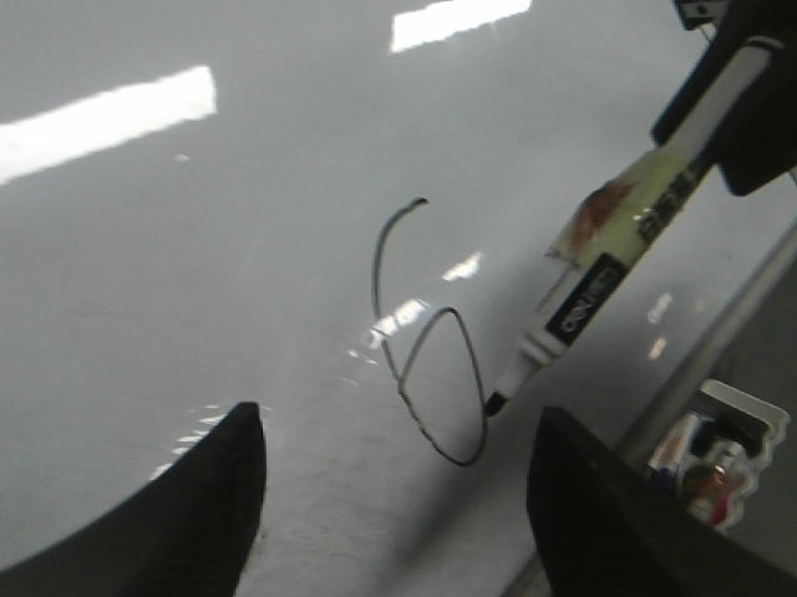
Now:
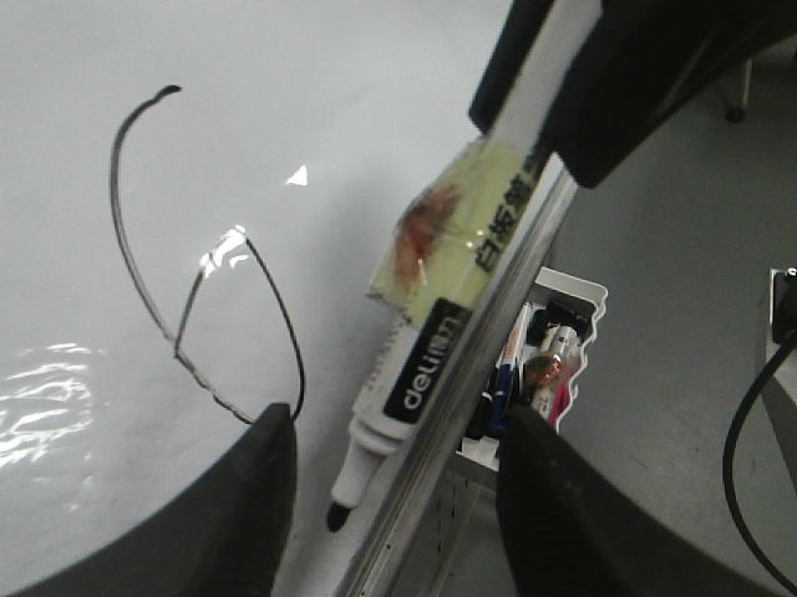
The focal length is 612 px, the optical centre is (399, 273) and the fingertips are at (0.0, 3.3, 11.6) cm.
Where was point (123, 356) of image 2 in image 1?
[367, 385]
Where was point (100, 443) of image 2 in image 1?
[345, 443]
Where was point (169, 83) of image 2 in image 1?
[420, 197]
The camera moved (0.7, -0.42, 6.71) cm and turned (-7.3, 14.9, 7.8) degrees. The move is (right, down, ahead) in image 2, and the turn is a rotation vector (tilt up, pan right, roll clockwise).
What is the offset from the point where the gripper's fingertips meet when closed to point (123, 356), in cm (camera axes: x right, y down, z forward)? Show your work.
In image 1: (367, 385)
Lens distortion: small
Corrected for the turn = (367, 385) rotated by (7.3, -14.9, -7.8) degrees = (215, 323)
Parallax in x = 215 − 123 = 92 px
Pixels from centre = 215 − 399 = -184 px
Depth = (focal length × move right − pixels from centre × move ahead) / parallax = (612 × 0.7 − (-184) × 6.71) / 92 = (428.4 − (-1234.64)) / 92 = 1663.04 / 92 = 18.1 cm
Right of the camera = (x − centre x) × depth / focal length = (123 − 399) × 18.1 / 612 = -8.2 cm
Down from the camera = (y − centre y) × depth / focal length = (356 − 273) × 18.1 / 612 = 2.5 cm
From the fingertips = (right, down, depth) − fingertips = (-8.2, 2.5, 18.1) − (0.0, 3.3, 11.6) = (-8.2, -0.8, 6.5) cm
Is that point where the fingertips would close? no
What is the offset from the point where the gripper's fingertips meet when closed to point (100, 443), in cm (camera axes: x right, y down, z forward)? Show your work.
In image 1: (345, 443)
Lens distortion: small
Corrected for the turn = (345, 443) rotated by (7.3, -14.9, -7.8) degrees = (201, 385)
Parallax in x = 201 − 100 = 101 px
Pixels from centre = 201 − 399 = -198 px
Depth = (focal length × move right − pixels from centre × move ahead) / parallax = (612 × 0.7 − (-198) × 6.71) / 101 = (428.4 − (-1328.58)) / 101 = 1756.98 / 101 = 17.4 cm
Right of the camera = (x − centre x) × depth / focal length = (100 − 399) × 17.4 / 612 = -8.5 cm
Down from the camera = (y − centre y) × depth / focal length = (443 − 273) × 17.4 / 612 = 4.8 cm
From the fingertips = (right, down, depth) − fingertips = (-8.5, 4.8, 17.4) − (0.0, 3.3, 11.6) = (-8.5, 1.5, 5.8) cm
Is that point where the fingertips would close? no
